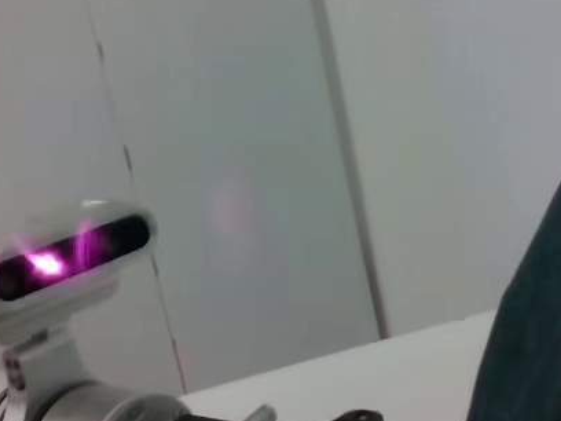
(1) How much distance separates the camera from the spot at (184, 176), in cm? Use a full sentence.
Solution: The z-distance from the camera to the spot at (184, 176) is 136.9 cm.
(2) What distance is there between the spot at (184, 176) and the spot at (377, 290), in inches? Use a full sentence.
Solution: The real-world distance between the spot at (184, 176) and the spot at (377, 290) is approximately 15.1 in.
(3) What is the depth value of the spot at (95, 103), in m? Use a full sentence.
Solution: In camera coordinates, the spot at (95, 103) has a depth of 1.336 m.
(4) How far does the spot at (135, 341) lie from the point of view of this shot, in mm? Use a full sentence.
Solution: In this image, the depth of the spot at (135, 341) is roughly 1416 mm.
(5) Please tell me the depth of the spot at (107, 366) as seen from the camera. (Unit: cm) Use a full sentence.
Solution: The estimated depth of the spot at (107, 366) from the camera is 142.0 cm.
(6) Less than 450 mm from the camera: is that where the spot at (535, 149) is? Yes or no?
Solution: No.
